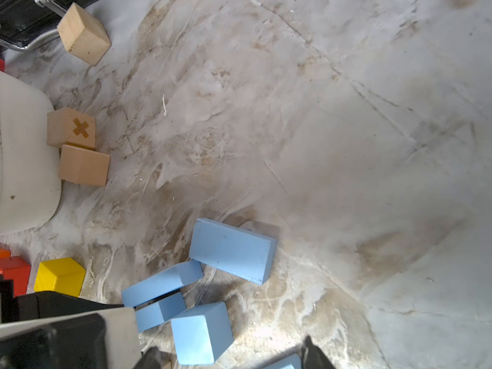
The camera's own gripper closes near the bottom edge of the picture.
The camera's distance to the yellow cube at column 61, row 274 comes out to 0.252 meters.
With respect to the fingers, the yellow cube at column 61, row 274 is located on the left.
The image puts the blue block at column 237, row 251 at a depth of 0.183 meters.
